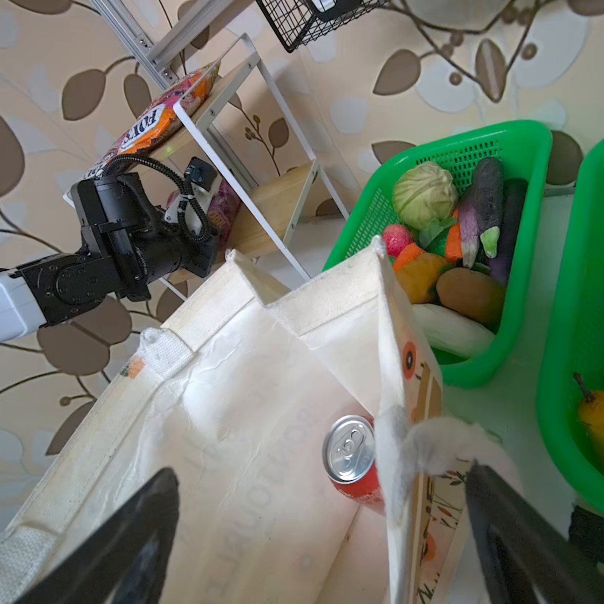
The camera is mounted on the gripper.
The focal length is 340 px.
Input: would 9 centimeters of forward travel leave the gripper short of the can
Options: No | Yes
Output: Yes
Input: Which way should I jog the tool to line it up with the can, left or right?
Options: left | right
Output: right
